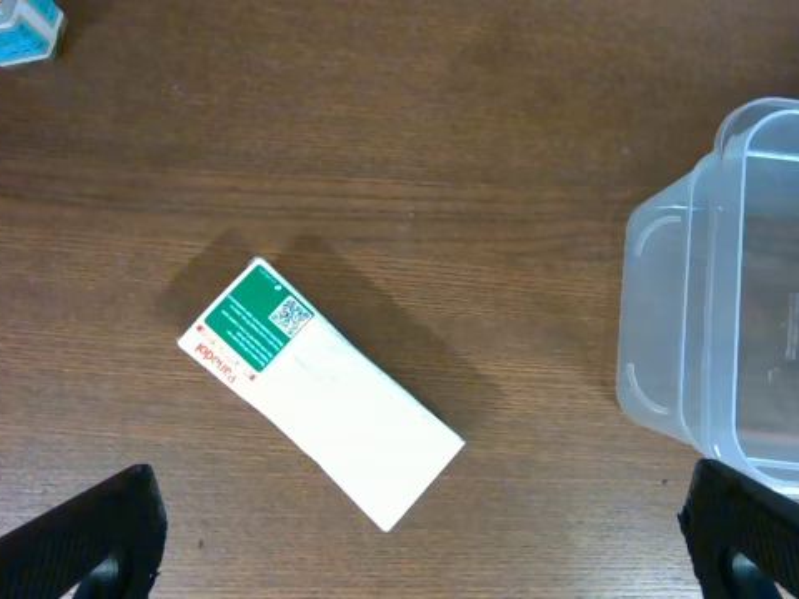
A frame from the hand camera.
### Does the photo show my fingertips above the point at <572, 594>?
Yes.

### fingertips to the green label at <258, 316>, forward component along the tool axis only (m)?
Roughly 0.132 metres ahead of the tips.

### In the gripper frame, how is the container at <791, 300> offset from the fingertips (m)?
Measured from the fingertips in the end effector's frame, the container at <791, 300> lies 0.189 metres to the right, 0.051 metres down and 0.181 metres forward.

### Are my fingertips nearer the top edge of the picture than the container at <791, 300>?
No.

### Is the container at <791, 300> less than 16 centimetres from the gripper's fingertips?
no

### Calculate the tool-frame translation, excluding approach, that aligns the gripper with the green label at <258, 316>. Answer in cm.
To line the gripper up with the green label at <258, 316> in its own frame, it should move 7.2 centimetres to the left and 3.5 centimetres down.

